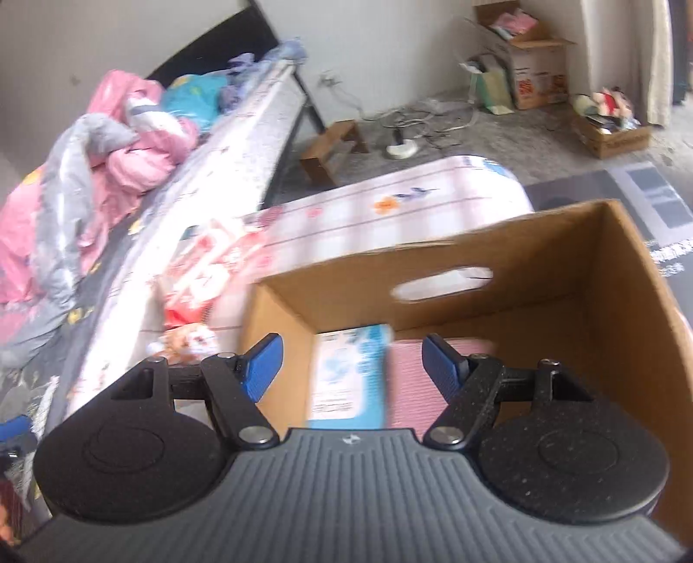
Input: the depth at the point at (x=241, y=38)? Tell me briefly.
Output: Close to 52.6 inches.
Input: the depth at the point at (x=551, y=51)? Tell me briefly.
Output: Close to 38.6 inches.
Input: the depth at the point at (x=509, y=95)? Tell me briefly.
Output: Close to 48.4 inches.
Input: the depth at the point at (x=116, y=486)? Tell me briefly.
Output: Close to 1.3 inches.
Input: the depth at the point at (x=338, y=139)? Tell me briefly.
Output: Close to 52.9 inches.
